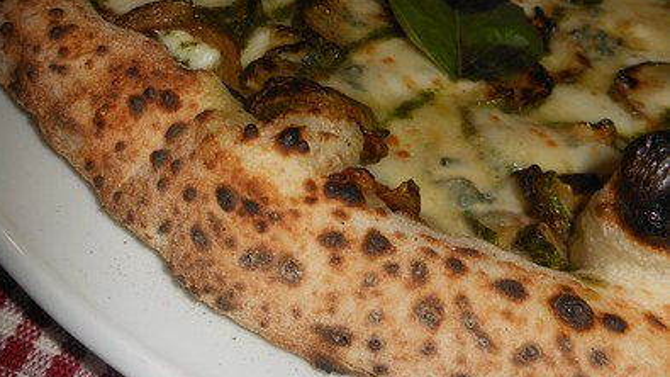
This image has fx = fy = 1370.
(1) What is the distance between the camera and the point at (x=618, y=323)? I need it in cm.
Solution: 33.4 cm
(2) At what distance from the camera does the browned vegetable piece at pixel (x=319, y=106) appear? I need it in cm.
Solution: 36.6 cm
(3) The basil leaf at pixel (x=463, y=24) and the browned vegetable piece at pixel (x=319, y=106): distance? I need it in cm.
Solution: 7.4 cm
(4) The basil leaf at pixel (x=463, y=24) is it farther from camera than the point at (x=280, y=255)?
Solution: yep
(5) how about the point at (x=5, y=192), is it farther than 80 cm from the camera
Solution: nope
